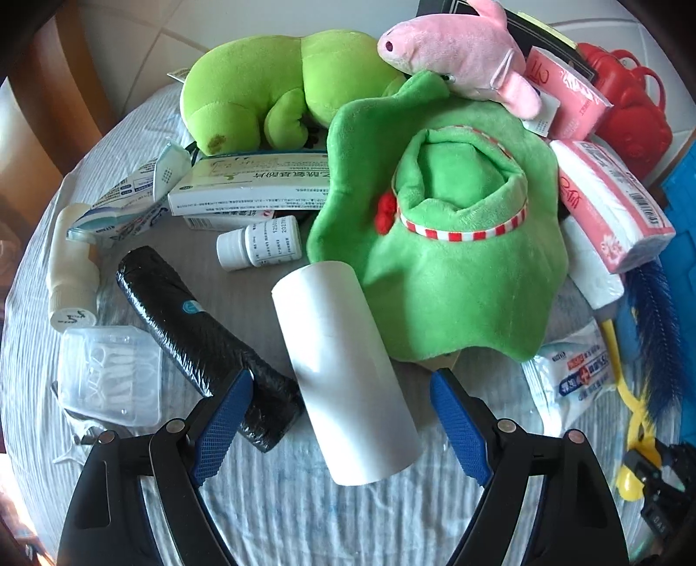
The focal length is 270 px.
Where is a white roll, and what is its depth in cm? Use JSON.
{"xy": [344, 375], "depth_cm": 10.6}
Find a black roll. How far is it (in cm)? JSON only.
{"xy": [205, 340], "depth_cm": 12.7}
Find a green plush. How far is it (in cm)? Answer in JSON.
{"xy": [435, 261], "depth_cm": 12.7}
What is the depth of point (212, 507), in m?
0.111
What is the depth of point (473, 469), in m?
0.063
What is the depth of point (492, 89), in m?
0.124
